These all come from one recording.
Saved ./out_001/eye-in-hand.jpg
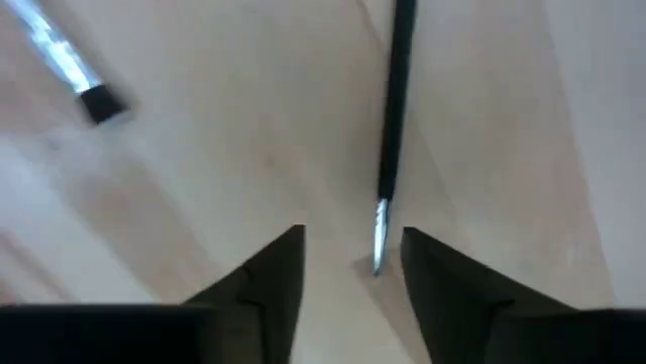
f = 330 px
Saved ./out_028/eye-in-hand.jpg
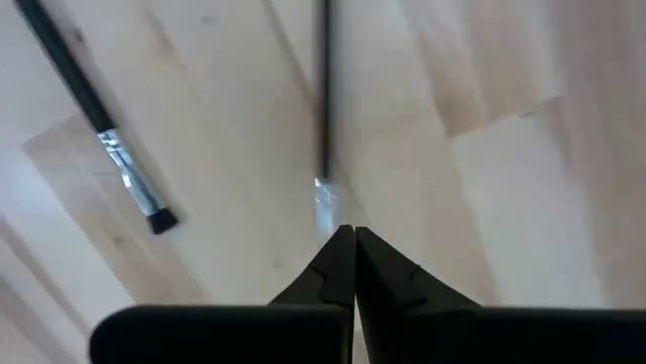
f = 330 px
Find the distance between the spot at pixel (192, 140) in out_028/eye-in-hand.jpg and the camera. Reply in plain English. The camera is separated from the spot at pixel (192, 140) in out_028/eye-in-hand.jpg by 0.140 meters.
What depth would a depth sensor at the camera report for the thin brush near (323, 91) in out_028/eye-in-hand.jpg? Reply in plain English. The estimated depth of the thin brush near (323, 91) in out_028/eye-in-hand.jpg from the camera is 0.129 meters.
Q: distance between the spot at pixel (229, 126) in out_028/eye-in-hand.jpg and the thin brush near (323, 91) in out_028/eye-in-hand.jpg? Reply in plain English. Straight-line distance, the spot at pixel (229, 126) in out_028/eye-in-hand.jpg to the thin brush near (323, 91) in out_028/eye-in-hand.jpg: 0.042 meters.
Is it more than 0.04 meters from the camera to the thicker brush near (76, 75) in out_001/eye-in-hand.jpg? yes
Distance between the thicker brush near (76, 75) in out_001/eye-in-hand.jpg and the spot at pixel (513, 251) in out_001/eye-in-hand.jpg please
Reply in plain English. The Euclidean distance from the thicker brush near (76, 75) in out_001/eye-in-hand.jpg to the spot at pixel (513, 251) in out_001/eye-in-hand.jpg measures 0.165 meters.
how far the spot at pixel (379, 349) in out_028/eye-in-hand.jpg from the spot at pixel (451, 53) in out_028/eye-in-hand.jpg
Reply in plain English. Measured in 3D, the distance from the spot at pixel (379, 349) in out_028/eye-in-hand.jpg to the spot at pixel (451, 53) in out_028/eye-in-hand.jpg is 0.103 meters.
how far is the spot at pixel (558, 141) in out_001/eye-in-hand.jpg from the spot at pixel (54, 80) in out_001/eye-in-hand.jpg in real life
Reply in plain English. As the crow flies, the spot at pixel (54, 80) in out_001/eye-in-hand.jpg to the spot at pixel (558, 141) in out_001/eye-in-hand.jpg is 0.168 meters.
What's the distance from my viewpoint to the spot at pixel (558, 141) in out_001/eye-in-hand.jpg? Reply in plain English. The estimated depth of the spot at pixel (558, 141) in out_001/eye-in-hand.jpg from the camera is 0.105 meters.
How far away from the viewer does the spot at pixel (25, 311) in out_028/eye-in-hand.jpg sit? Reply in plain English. The camera sees the spot at pixel (25, 311) in out_028/eye-in-hand.jpg at a depth of 0.183 meters.
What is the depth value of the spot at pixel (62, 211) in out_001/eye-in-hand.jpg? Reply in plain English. The range from the camera to the spot at pixel (62, 211) in out_001/eye-in-hand.jpg is 0.133 meters.
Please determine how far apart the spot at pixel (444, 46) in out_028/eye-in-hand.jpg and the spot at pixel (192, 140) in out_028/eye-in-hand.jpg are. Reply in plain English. Going straight from the spot at pixel (444, 46) in out_028/eye-in-hand.jpg to the spot at pixel (192, 140) in out_028/eye-in-hand.jpg covers 0.107 meters.
